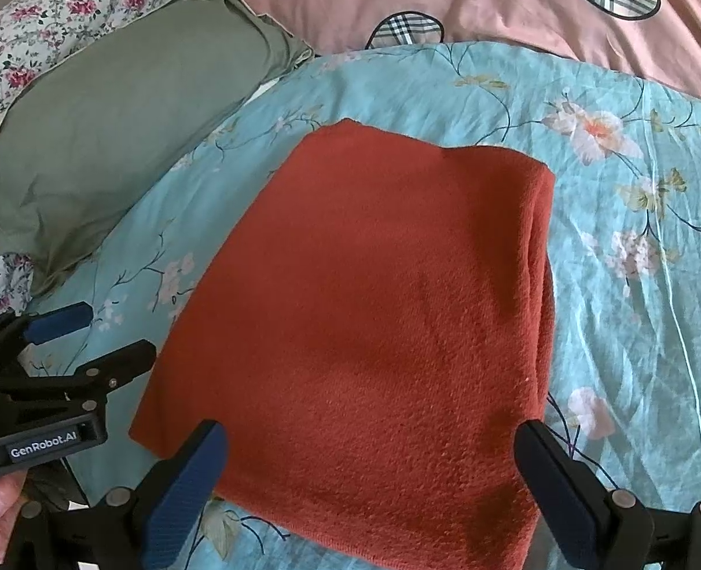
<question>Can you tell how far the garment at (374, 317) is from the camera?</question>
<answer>Approximately 0.189 m</answer>
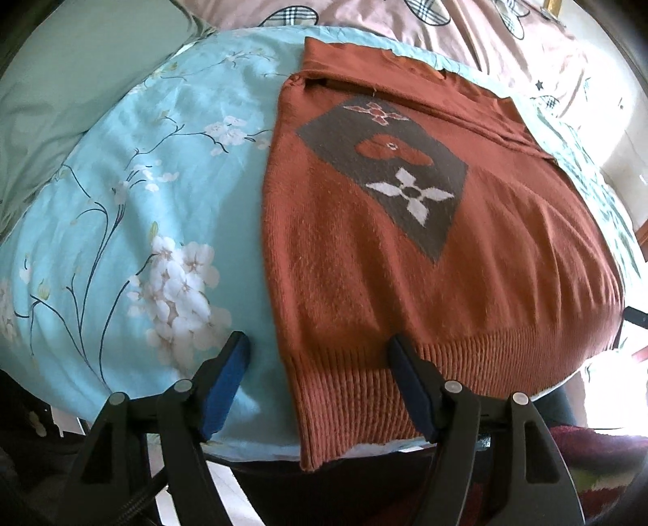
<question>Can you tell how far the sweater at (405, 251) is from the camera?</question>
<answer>Approximately 0.139 m</answer>
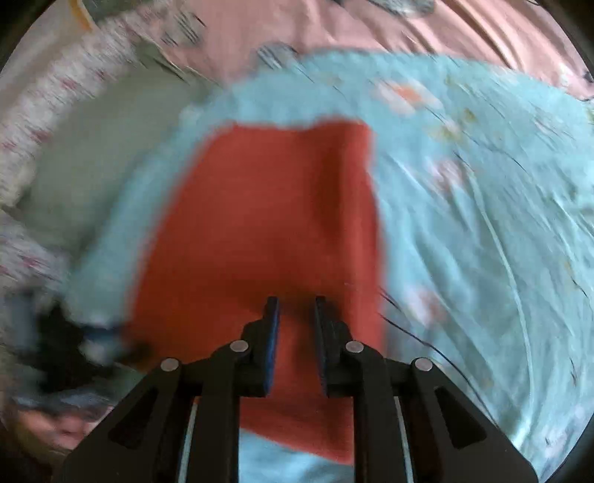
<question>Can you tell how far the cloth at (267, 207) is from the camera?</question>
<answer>Approximately 0.181 m</answer>
